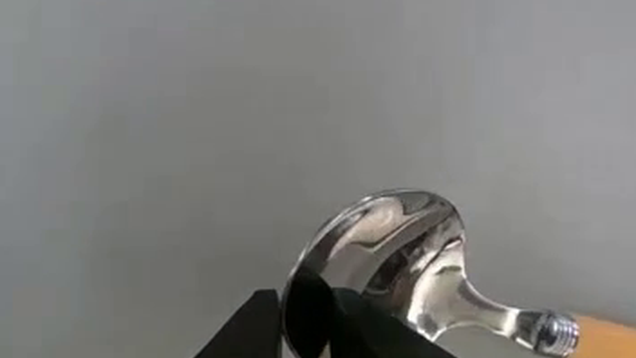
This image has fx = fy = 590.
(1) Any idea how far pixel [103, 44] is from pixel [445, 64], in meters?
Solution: About 0.095 metres.
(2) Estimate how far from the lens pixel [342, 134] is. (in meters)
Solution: Depth: 0.158 metres.
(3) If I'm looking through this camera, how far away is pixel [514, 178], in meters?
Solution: That's 0.185 metres.
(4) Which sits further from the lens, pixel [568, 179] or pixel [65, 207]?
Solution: Pixel [568, 179], it's more distant.
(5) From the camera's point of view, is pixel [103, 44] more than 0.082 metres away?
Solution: yes
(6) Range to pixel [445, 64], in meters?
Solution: Approximately 0.174 metres.
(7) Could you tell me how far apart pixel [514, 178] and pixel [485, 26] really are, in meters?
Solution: roughly 0.046 metres
